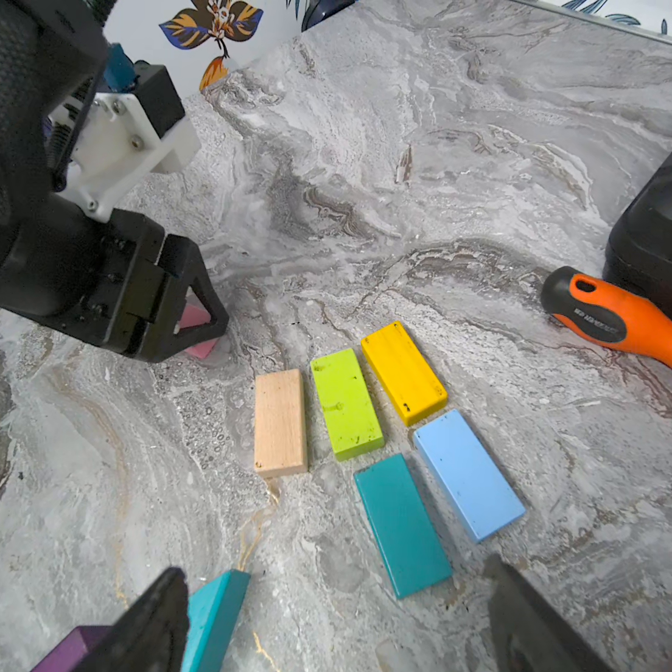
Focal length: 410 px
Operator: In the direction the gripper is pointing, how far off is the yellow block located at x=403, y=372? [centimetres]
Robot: About 15.7 cm, forward only.
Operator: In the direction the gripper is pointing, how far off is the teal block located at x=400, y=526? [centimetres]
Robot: About 8.6 cm, forward only.
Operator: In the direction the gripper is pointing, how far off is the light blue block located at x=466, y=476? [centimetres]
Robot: About 10.3 cm, forward only.
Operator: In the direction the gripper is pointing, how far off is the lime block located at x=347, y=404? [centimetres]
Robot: About 14.3 cm, forward only.
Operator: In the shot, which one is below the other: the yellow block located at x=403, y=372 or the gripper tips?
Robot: The gripper tips appear below the yellow block located at x=403, y=372 in the shot.
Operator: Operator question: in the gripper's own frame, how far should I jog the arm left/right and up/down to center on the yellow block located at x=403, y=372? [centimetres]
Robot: The alignment correction needed for the yellow block located at x=403, y=372 in gripper coordinates is 3.7 cm to the right and 3.2 cm down.
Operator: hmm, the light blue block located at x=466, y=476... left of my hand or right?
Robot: Right, judging by the image.
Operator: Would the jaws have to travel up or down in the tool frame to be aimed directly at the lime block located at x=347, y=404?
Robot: In the tool frame, pointing straight at the lime block located at x=347, y=404 requires the gripper to move down.
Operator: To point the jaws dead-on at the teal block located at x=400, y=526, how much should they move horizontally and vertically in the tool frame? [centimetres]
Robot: To center the teal block located at x=400, y=526 on the tool axis, the gripper moves 2.9 cm to the right and 7.5 cm down.
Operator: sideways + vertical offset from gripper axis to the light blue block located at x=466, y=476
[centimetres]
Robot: The gripper should go 6.5 cm to the right and 6.0 cm down.
